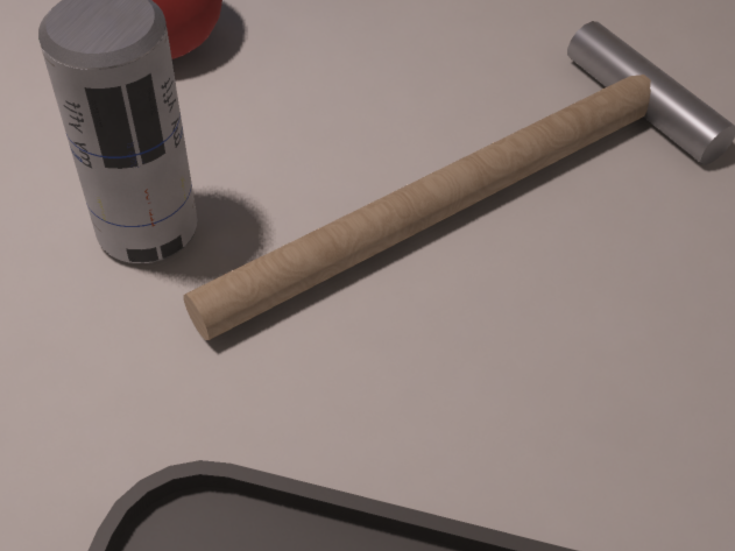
> The can seen at (122, 121) — depth? Answer in cm.
The camera is separated from the can seen at (122, 121) by 41.0 centimetres.
> Please verify whether the lens is less than 30 centimetres from the hammer seen at (472, 179). (yes/no)
no
> Distance of the point at (254, 390) from the lens? Answer in cm.
Along the camera's viewing axis, the point at (254, 390) is 44.5 centimetres out.
> Where along the depth axis is the point at (86, 50), counting from the camera? Answer in cm.
The range from the camera to the point at (86, 50) is 38.6 centimetres.
